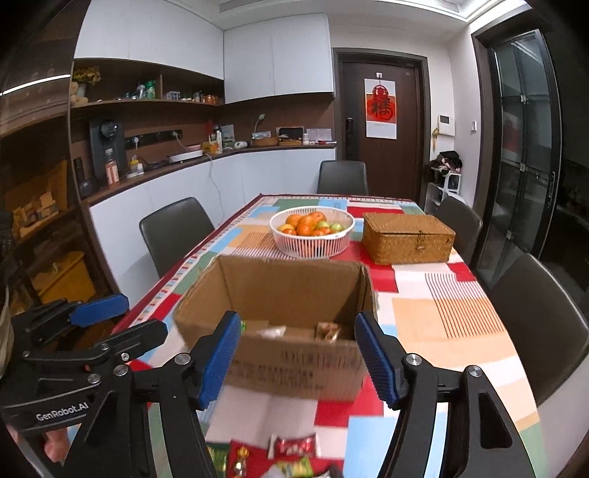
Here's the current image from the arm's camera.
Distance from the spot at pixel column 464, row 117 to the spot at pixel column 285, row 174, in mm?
They're about 1851 mm apart.

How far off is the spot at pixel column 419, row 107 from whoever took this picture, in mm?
Around 1783 mm.

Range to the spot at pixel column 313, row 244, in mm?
About 595 mm from the camera.

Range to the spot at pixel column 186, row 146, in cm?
It's 166.4 cm away.

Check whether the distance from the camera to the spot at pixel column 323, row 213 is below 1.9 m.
yep

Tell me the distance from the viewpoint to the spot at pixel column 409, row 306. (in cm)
43.5 cm or so.

